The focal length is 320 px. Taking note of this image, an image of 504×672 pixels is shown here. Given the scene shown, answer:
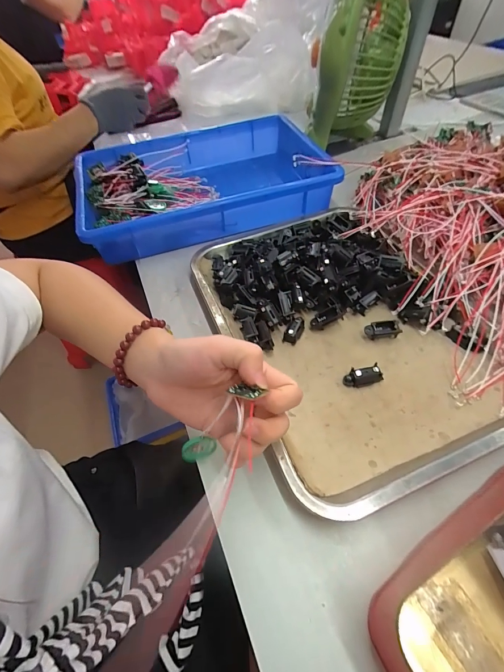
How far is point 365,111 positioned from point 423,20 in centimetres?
14.9

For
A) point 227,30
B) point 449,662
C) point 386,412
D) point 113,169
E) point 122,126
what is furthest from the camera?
point 227,30

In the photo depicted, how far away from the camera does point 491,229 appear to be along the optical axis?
35.7 cm

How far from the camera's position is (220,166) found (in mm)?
593

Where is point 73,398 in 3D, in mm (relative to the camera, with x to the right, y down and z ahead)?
(-658, 231, 1166)

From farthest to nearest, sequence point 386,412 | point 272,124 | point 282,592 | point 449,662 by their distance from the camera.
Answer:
point 272,124, point 386,412, point 282,592, point 449,662

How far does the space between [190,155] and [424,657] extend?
0.651 m

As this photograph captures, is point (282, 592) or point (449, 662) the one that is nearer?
point (449, 662)

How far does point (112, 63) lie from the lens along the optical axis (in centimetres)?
102.9

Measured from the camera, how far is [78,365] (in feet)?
4.096

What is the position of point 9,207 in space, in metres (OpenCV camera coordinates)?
(-0.537, -0.285, 0.699)

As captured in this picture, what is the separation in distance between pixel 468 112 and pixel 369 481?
0.835 metres

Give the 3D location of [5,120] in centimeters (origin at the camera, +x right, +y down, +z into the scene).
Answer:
(-44.1, -38.7, 56.7)

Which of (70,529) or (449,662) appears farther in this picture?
(70,529)

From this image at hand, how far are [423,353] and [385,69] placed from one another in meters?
0.475

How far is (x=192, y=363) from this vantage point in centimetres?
21.7

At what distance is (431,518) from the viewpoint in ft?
0.792

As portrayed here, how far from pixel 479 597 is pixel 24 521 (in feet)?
0.951

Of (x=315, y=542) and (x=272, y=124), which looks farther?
(x=272, y=124)

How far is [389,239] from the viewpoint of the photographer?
0.387 m

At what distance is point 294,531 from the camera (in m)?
0.237

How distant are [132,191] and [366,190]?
0.334 meters

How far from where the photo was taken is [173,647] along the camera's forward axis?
305 mm
